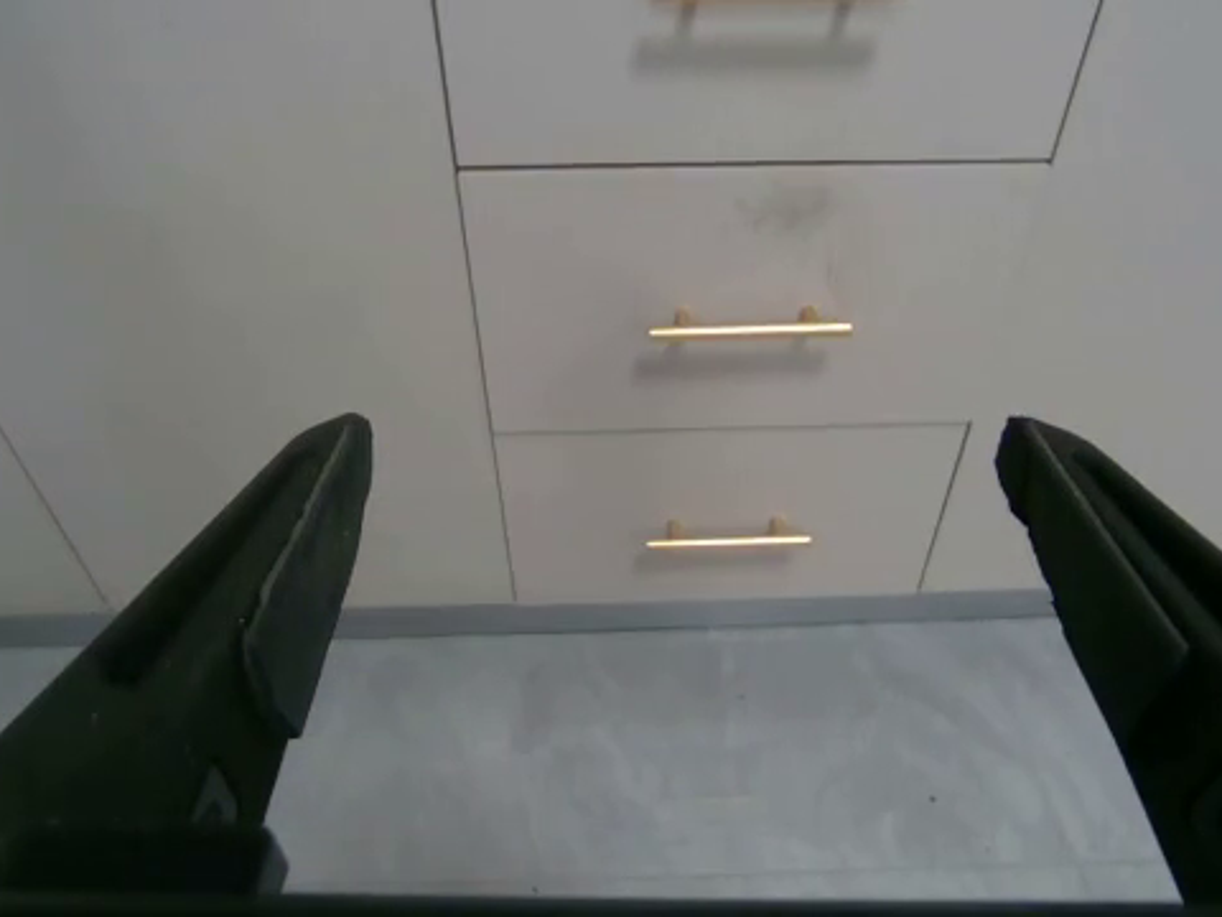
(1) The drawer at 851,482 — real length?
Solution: 43.6 cm
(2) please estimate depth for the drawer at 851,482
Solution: 80.8 cm
